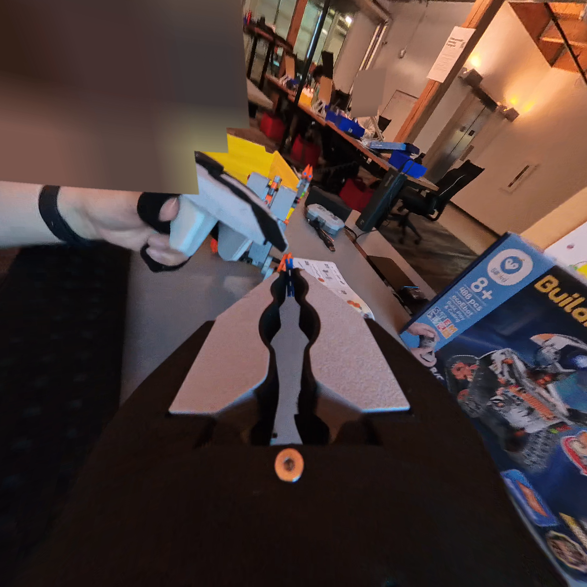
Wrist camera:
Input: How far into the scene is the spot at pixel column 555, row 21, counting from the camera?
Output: It's 376.5 cm away.
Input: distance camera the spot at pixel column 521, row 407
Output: 29.9 cm.
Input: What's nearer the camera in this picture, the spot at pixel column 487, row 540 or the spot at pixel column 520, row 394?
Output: The spot at pixel column 487, row 540 is nearer the lens.
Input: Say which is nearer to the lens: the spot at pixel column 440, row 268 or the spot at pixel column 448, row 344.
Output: I'd say the spot at pixel column 448, row 344.
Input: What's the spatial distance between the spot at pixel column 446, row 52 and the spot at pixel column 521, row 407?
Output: Somewhere around 388.1 cm.
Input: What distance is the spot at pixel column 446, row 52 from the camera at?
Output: 266.5 cm.
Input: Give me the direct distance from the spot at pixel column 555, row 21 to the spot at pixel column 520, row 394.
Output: Close to 664.7 cm.
